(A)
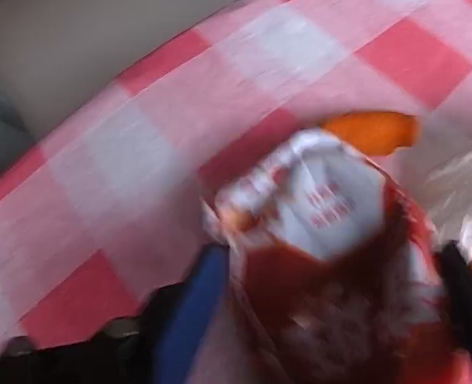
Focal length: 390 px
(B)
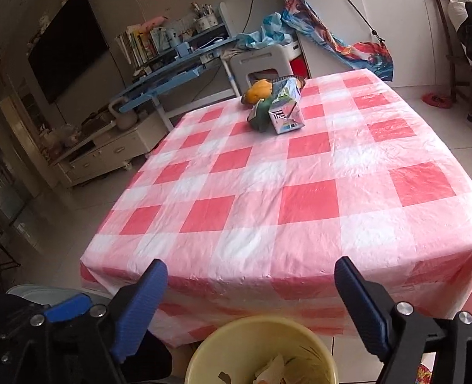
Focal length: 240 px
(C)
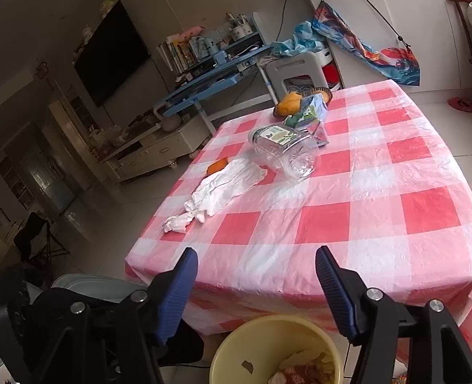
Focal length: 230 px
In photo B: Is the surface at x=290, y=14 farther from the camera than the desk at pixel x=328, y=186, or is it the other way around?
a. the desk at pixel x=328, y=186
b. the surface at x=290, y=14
b
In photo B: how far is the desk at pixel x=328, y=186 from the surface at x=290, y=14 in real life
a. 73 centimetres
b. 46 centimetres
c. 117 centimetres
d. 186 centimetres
c
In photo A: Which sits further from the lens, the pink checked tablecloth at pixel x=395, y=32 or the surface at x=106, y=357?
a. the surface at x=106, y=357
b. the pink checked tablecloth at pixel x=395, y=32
b
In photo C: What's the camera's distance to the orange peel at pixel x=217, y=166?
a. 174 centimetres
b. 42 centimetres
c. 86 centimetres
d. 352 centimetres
b
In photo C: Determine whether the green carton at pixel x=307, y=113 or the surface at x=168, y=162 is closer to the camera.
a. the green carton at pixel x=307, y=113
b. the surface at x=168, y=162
a
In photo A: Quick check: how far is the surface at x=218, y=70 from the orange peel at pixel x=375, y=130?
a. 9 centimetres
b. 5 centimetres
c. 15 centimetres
a
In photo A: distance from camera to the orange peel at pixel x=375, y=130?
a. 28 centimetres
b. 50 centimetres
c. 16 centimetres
c
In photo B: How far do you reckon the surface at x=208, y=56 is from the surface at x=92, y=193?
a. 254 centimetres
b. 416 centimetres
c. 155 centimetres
c
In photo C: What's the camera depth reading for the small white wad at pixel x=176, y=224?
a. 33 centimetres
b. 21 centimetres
a
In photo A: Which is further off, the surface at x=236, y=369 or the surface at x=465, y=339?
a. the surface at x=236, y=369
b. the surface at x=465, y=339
a
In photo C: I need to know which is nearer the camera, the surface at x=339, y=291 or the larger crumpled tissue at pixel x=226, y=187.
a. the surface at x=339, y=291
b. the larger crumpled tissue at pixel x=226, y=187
a
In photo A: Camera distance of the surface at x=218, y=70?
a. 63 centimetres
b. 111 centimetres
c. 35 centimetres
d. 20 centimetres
d
